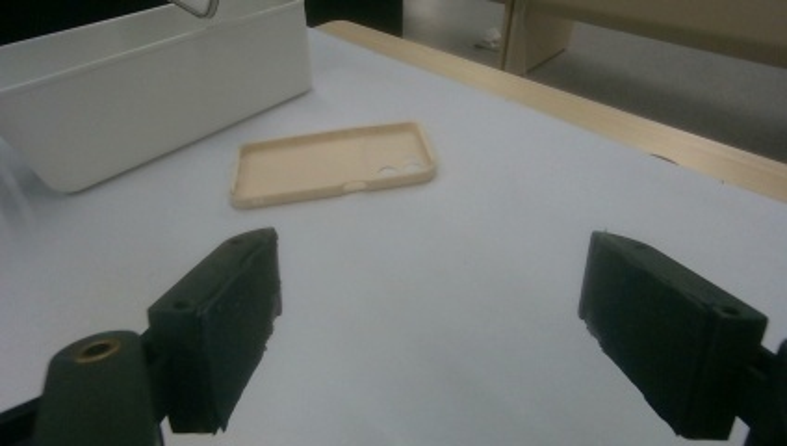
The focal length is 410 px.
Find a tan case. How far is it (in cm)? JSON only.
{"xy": [364, 158], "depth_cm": 35.5}
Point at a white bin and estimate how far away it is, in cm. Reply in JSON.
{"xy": [123, 86], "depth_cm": 31.7}
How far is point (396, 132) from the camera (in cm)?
38.1
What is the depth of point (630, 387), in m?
0.20
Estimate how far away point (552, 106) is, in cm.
44.8
